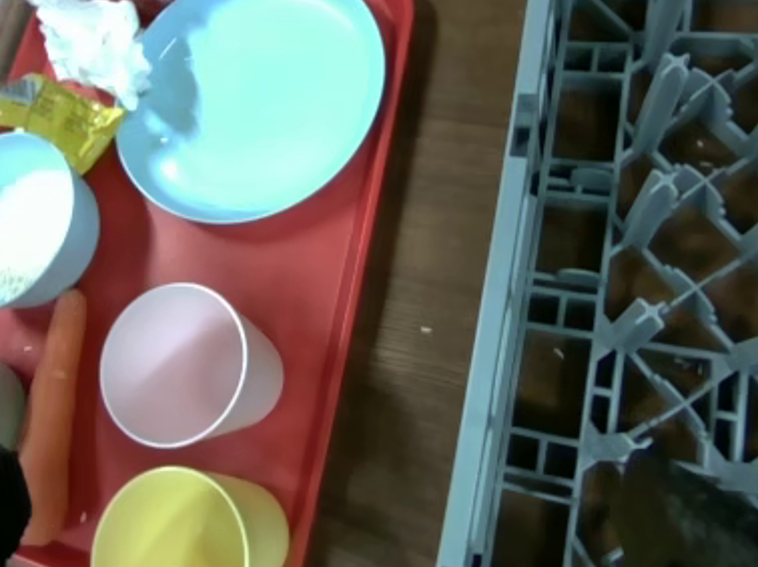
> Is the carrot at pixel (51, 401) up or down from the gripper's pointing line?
Down
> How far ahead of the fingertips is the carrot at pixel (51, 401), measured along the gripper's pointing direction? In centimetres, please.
About 24.2 centimetres
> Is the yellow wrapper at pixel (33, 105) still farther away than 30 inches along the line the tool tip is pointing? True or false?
False
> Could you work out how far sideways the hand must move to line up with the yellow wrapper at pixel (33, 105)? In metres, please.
Left: 0.182 metres
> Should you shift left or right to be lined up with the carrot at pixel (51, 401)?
Left
